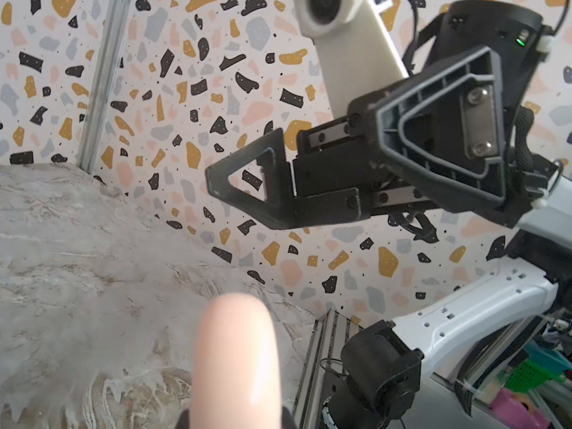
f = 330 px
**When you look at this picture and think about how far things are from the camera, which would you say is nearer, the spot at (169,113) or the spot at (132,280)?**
the spot at (132,280)

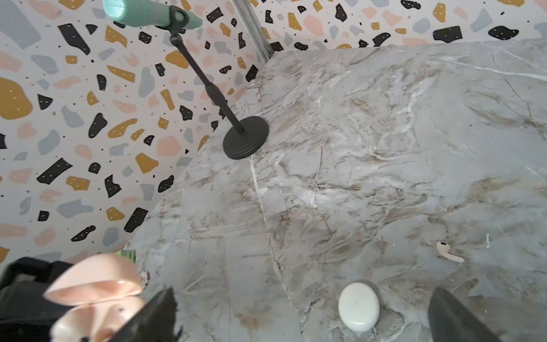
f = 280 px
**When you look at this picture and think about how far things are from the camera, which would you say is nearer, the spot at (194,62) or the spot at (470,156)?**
the spot at (470,156)

